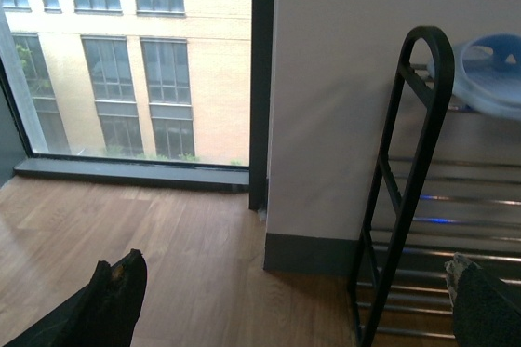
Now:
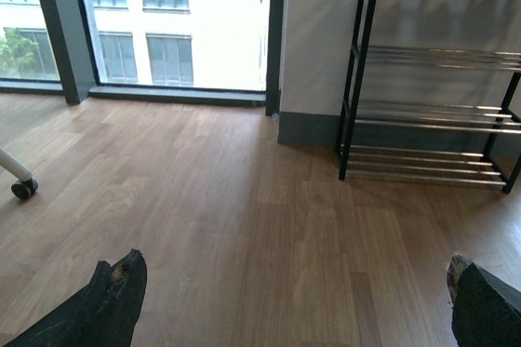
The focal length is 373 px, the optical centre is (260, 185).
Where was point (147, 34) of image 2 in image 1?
[141, 37]
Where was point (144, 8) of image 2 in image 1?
[138, 12]
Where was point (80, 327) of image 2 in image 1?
on the gripper
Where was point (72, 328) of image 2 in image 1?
on the gripper
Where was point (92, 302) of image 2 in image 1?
on the gripper
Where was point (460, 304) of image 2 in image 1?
on the gripper
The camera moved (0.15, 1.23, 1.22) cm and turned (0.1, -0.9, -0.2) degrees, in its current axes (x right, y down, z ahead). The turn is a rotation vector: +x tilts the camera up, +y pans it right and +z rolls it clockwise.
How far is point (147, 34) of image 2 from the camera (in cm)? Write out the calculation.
Match in image 1: (141, 37)
Lens distortion: small
With the camera's turn undone = (141, 37) rotated by (-0.1, 0.9, 0.2) degrees = (148, 38)
Disparity in y = 38 − 34 = 4 px, too small to triangulate
Estimated depth ≈ 168.4 cm
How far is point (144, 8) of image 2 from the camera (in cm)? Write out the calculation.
Match in image 1: (138, 12)
Lens distortion: small
With the camera's turn undone = (138, 12) rotated by (-0.1, 0.9, 0.2) degrees = (145, 13)
Disparity in y = 13 − 8 = 5 px, too small to triangulate
Estimated depth ≈ 162.8 cm
